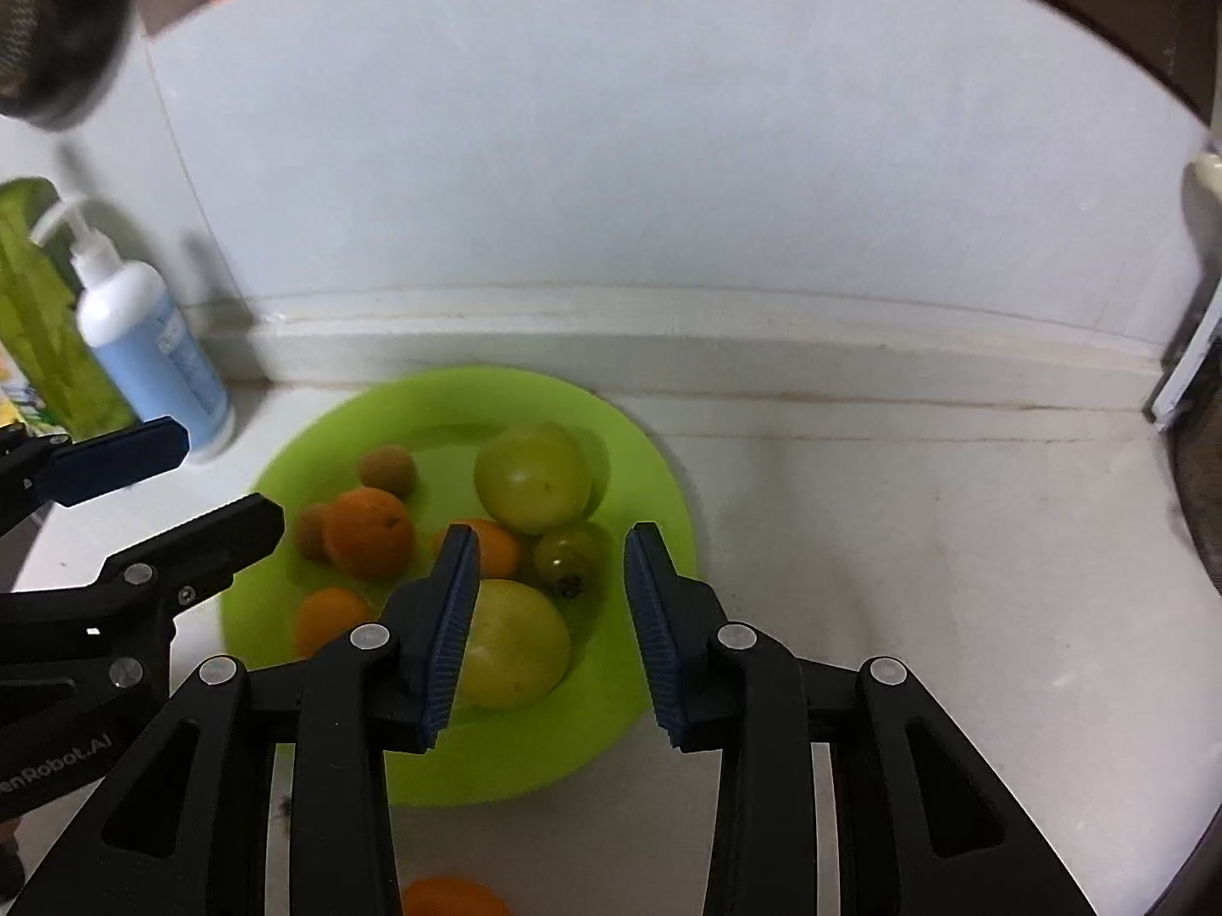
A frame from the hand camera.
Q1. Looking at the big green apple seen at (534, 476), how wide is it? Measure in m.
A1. Somewhere near 0.048 metres.

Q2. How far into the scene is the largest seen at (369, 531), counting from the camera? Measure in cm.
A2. Estimated at 20.1 centimetres.

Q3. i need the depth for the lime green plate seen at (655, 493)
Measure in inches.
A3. Around 8.8 inches.

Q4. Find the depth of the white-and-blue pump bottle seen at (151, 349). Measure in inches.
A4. Maybe 8.8 inches.

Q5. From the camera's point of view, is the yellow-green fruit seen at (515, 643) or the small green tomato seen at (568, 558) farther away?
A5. The small green tomato, by depth.

